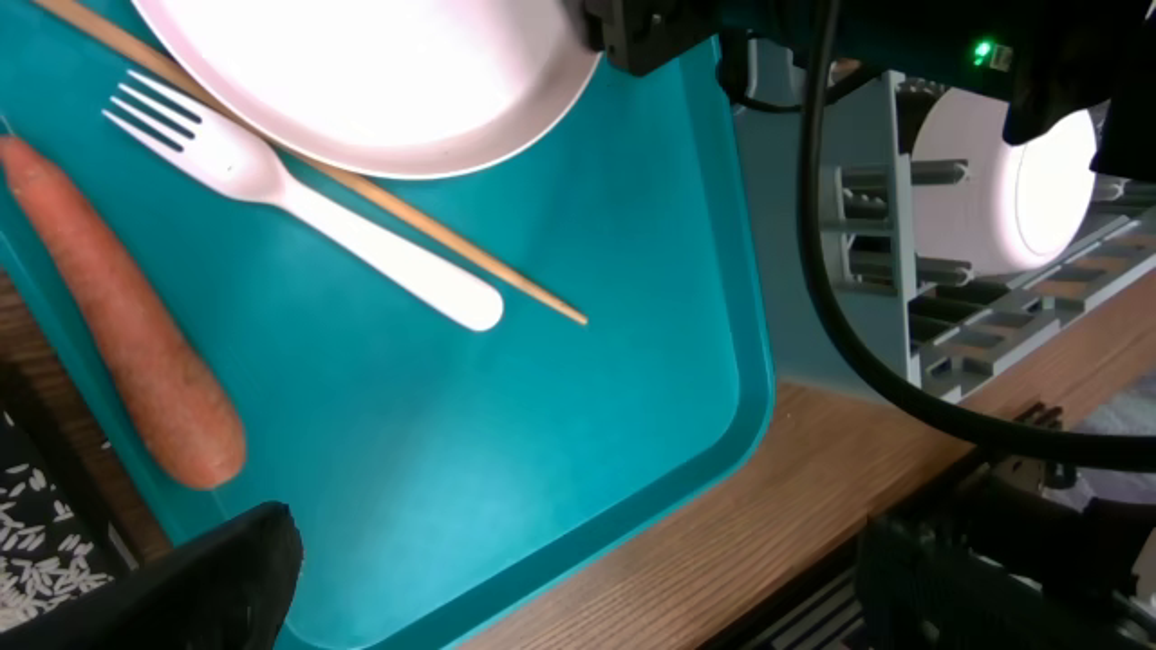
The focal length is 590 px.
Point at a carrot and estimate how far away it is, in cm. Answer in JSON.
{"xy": [183, 414], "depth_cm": 20.5}
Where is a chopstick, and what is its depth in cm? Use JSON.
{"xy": [138, 51], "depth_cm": 19.7}
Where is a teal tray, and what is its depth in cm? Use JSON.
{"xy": [466, 454], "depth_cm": 28.5}
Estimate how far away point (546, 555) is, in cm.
31.4
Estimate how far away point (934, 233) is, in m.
0.327
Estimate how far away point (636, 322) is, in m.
0.318
